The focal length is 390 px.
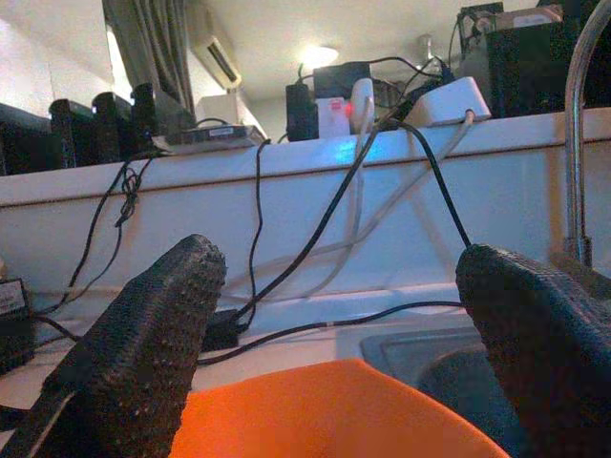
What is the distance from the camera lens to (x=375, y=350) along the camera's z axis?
1.332ft

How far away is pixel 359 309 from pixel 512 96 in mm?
388

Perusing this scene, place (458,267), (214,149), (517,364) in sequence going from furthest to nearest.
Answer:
1. (214,149)
2. (458,267)
3. (517,364)

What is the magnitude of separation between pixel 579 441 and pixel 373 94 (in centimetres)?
47.8

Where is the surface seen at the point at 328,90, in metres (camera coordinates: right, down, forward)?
(0.026, -0.193, 0.534)

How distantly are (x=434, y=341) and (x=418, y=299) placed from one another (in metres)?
0.089

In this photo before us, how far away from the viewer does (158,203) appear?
498 millimetres

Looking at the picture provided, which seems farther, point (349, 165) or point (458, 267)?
point (349, 165)

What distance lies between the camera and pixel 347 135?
52.7 cm

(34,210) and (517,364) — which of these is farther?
(34,210)

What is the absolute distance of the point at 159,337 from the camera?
0.068 metres

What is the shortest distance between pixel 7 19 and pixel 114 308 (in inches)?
40.63

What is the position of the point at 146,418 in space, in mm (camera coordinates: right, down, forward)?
(-27, 31, 64)

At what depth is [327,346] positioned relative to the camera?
43.1 centimetres

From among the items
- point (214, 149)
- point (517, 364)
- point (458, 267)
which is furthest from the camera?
point (214, 149)

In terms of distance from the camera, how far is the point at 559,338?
65mm

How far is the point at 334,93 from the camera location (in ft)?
1.744

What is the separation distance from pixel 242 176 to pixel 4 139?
0.357m

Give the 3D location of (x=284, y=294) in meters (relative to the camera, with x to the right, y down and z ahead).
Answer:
(-0.033, 0.085, 0.514)

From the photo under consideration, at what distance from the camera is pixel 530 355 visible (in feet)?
0.238

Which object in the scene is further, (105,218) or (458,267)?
(105,218)

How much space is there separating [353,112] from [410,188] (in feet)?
0.406

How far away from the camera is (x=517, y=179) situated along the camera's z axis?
19.13 inches
